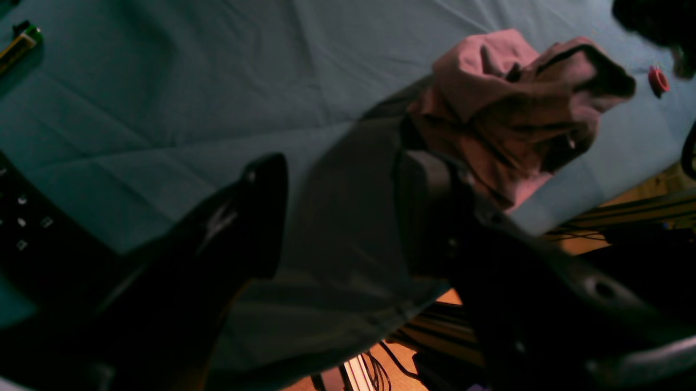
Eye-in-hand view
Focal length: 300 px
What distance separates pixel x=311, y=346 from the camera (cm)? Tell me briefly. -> Looking through the camera, pixel x=311, y=346 is about 22.1 centimeters away.
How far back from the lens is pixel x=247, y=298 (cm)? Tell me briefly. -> The estimated depth of pixel x=247, y=298 from the camera is 21.2 centimeters.
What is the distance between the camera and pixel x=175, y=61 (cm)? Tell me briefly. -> Pixel x=175, y=61 appears at a camera distance of 23.1 centimeters.
